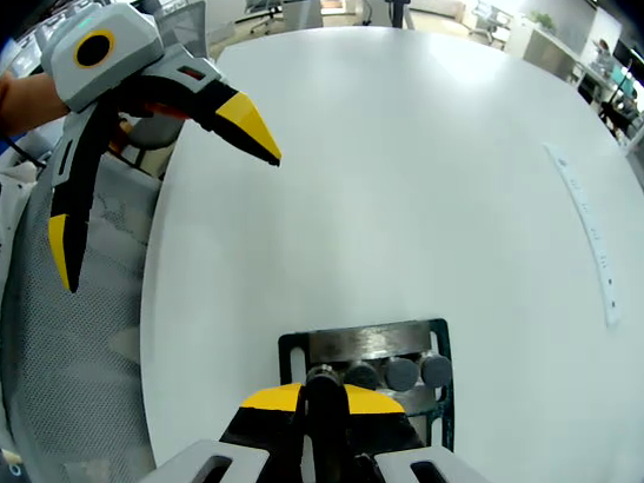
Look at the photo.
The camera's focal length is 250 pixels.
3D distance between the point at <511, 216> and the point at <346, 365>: 23.8 centimeters
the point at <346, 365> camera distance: 13.8 centimeters
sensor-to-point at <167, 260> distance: 22.8 centimeters
